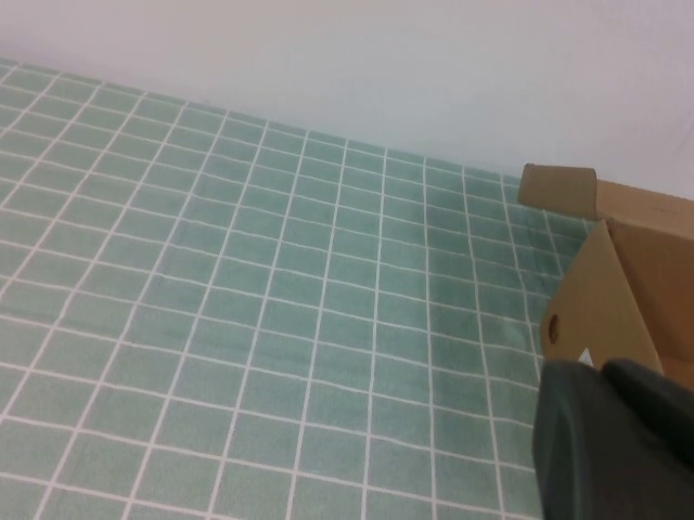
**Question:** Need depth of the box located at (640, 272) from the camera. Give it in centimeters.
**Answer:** 54.2 centimeters

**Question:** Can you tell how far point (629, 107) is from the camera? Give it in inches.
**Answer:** 28.2 inches

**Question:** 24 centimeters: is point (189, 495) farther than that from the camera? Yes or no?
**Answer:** Yes

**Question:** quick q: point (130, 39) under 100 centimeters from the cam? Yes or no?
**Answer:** Yes

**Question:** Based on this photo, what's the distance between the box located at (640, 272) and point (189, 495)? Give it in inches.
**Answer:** 15.3 inches

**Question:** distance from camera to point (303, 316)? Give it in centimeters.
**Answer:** 53.8 centimeters

